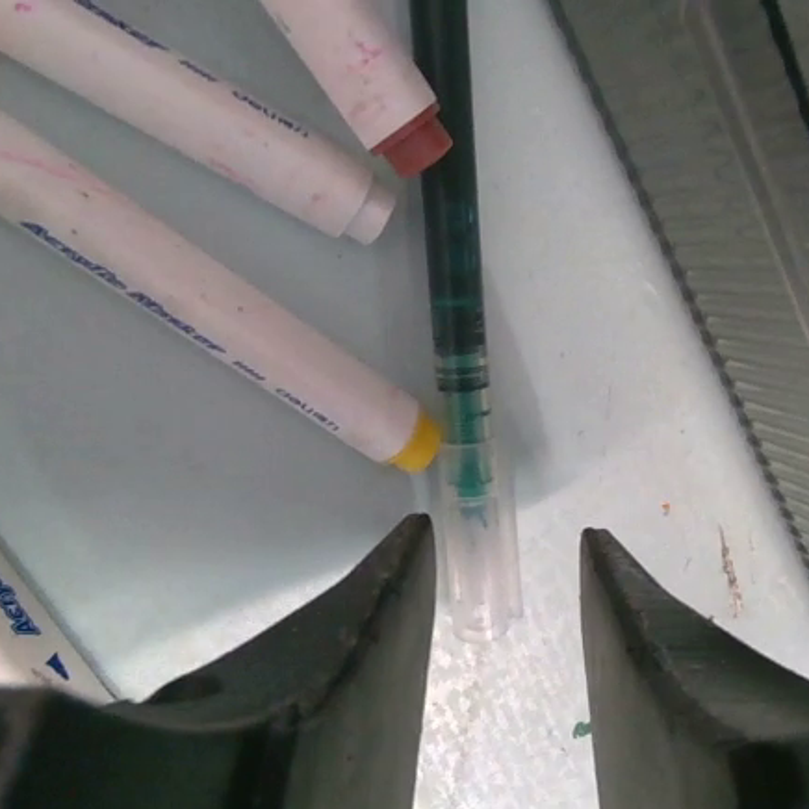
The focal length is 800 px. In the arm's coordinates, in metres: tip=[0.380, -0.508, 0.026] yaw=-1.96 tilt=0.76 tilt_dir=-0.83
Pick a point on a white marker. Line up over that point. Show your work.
White marker: at (77, 45)
Going straight down, the gripper lands at: (487, 530)
Error right in the image: about -0.062 m
Error up in the image: about 0.080 m
Image right, in the arm's axes = (cos(yaw), sin(yaw)) = (cos(-1.96), sin(-1.96)) = (-0.379, -0.925)
Image up, in the arm's axes = (-sin(yaw), cos(yaw)) = (0.925, -0.379)
Move = error right * image right + error up * image up = -0.062 * (-0.379, -0.925) + 0.080 * (0.925, -0.379) = (0.097, 0.027) m
Target = tip + move = (0.380, -0.508) + (0.097, 0.027) = (0.477, -0.481) m
Distance to move = sqrt(0.097^2 + 0.027^2) = 0.101 m
Lined up before the move (within 0.02 m)? 0.101 >= 0.02, so no
